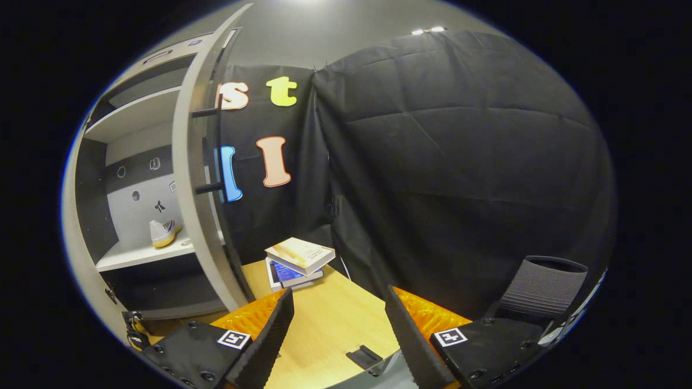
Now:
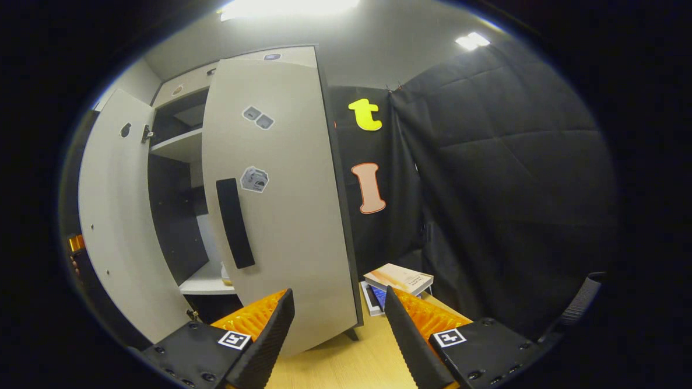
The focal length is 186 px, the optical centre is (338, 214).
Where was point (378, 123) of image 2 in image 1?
[293, 99]
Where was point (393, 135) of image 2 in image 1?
[308, 110]
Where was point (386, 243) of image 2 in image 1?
[293, 217]
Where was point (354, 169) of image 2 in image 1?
[259, 142]
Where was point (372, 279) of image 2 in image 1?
[273, 254]
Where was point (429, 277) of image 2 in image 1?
[330, 251]
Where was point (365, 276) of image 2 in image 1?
[267, 251]
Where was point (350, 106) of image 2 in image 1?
[268, 83]
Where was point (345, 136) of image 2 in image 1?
[256, 111]
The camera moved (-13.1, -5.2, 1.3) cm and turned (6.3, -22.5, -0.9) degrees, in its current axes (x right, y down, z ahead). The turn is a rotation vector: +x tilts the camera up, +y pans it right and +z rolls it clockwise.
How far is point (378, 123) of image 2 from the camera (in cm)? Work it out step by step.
Match in image 1: (293, 99)
Lens distortion: too large to triangulate
Depth by eye ≈ 104.8 cm
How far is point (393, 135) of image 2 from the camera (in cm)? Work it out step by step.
Match in image 1: (308, 110)
Lens distortion: too large to triangulate
Depth by eye ≈ 108.5 cm
